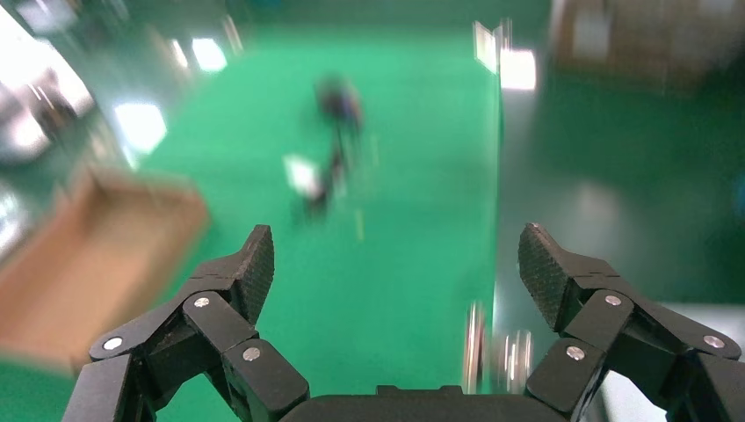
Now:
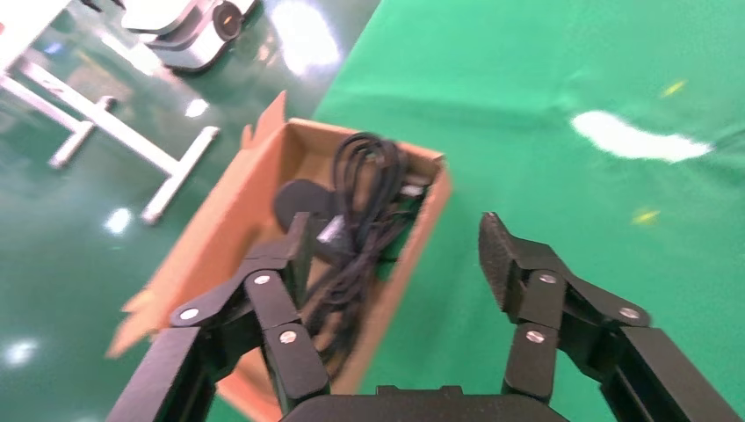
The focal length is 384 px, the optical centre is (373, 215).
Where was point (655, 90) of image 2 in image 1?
[325, 143]
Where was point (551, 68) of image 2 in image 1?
[275, 132]
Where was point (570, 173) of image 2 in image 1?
[277, 187]
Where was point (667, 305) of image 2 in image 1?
[316, 246]
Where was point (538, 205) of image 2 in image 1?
[257, 205]
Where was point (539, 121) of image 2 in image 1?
[264, 161]
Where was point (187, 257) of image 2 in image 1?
out of view
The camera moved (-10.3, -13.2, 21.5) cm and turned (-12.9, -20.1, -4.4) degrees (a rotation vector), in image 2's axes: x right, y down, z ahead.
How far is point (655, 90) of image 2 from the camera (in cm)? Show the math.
Match in image 1: (325, 143)
Lens distortion: small
Corrected for the turn = (325, 143) rotated by (12.9, 20.1, 4.4) degrees = (473, 46)
Parallax in x = 473 - 655 = -182 px
Pixels from centre = 473 - 373 = 100 px
Depth = (focal length * move right - pixels from centre * move ahead) / parallax = (384 * (-10.3) - 100 * 21.5) / (-182) = (-3955.2 - 2150) / (-182) = -6105.2 / (-182) = 33.5 cm
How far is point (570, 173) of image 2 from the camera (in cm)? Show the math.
Match in image 1: (277, 187)
Lens distortion: small
Corrected for the turn = (277, 187) rotated by (12.9, 20.1, 4.4) degrees = (419, 96)
Parallax in x = 419 - 570 = -151 px
Pixels from centre = 419 - 373 = 46 px
Depth = (focal length * move right - pixels from centre * move ahead) / parallax = (384 * (-10.3) - 46 * 21.5) / (-151) = (-3955.2 - 989) / (-151) = -4944.2 / (-151) = 32.7 cm
